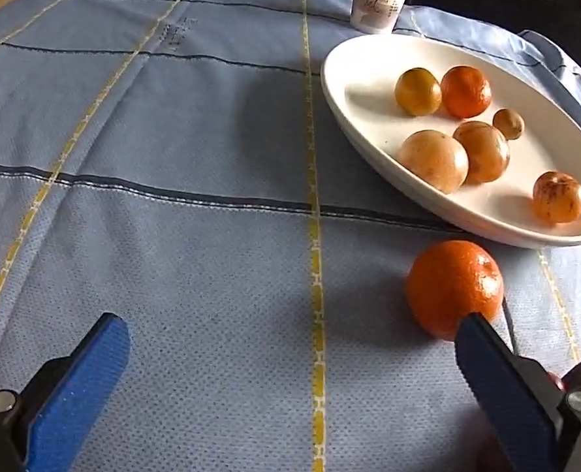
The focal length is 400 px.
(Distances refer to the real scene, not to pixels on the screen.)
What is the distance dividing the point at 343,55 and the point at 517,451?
297mm

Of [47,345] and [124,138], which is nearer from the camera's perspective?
[47,345]

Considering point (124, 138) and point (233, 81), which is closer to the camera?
point (124, 138)

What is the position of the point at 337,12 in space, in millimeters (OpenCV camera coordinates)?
(61, -285, 456)

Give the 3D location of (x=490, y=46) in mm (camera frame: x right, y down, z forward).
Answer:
(303, -280, 502)

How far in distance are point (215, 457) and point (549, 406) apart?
0.393ft

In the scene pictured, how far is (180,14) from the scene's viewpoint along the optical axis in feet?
1.268

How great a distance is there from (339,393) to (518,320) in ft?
0.377

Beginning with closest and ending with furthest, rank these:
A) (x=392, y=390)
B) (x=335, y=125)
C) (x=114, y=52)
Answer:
(x=392, y=390)
(x=335, y=125)
(x=114, y=52)

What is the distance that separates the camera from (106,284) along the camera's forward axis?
177 millimetres

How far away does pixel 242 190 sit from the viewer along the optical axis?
8.98 inches

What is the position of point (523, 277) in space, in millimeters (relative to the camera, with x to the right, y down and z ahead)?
(145, 28, 220)

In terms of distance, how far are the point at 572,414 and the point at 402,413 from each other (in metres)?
0.106

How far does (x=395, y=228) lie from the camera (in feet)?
0.749

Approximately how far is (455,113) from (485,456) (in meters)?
0.264

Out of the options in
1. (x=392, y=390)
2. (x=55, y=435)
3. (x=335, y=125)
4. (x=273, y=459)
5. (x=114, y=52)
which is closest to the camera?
(x=55, y=435)

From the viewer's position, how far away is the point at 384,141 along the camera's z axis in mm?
271

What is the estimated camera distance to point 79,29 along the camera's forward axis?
33.8cm

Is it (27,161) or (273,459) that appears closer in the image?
(273,459)

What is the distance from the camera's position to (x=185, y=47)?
13.12 inches

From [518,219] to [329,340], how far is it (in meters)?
0.162

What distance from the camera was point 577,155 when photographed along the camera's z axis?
29.2 cm

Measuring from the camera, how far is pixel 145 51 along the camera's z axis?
0.320 meters
